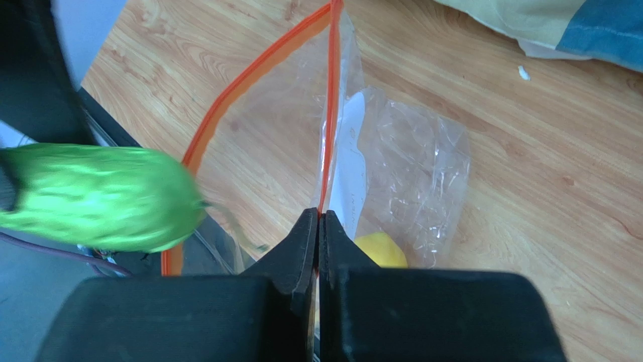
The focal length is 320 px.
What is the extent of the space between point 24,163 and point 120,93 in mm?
468

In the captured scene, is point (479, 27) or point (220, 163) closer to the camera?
point (479, 27)

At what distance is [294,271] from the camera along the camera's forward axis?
0.08m

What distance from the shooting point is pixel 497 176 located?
1.002 feet

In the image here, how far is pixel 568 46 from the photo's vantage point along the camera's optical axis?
243 millimetres

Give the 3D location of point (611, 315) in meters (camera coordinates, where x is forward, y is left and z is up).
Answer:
(0.260, -0.239, -0.110)

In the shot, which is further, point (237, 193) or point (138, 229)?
point (237, 193)

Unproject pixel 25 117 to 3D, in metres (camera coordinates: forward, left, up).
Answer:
(0.159, 0.145, 0.031)

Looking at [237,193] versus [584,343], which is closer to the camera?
[584,343]

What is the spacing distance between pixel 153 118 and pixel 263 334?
531 millimetres

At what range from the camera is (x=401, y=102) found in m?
0.35

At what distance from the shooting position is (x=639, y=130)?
26.9cm

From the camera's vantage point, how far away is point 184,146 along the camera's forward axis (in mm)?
464

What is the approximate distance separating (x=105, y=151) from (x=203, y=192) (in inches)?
12.07

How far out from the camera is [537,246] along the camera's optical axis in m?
0.29

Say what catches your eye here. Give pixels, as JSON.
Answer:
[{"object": "thin orange-red zipper strip", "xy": [330, 113]}, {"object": "smooth yellow plastic lemon", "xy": [381, 249]}]

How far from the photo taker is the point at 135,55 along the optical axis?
20.92 inches
